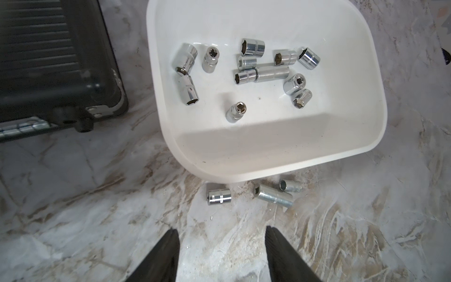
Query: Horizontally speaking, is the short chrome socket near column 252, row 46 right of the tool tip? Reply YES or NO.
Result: YES
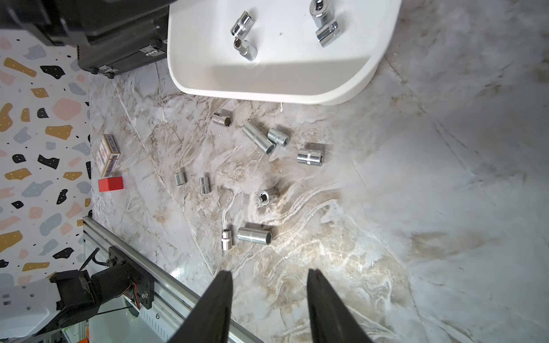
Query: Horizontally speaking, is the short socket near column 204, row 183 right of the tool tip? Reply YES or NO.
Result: NO
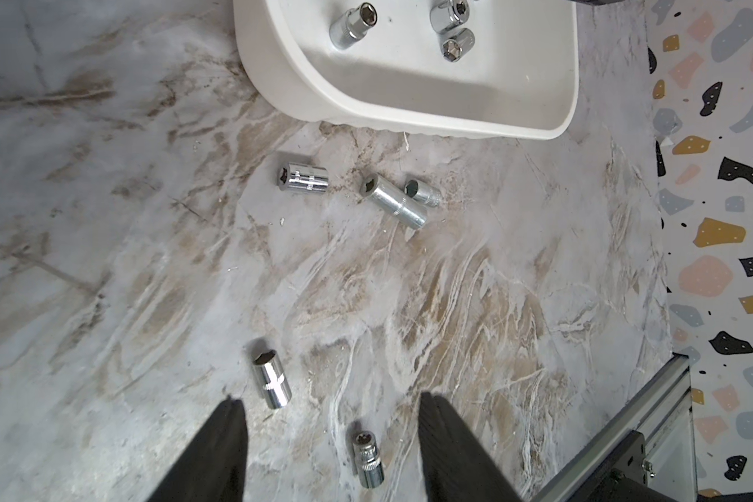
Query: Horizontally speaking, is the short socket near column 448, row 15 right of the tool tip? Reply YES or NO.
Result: YES
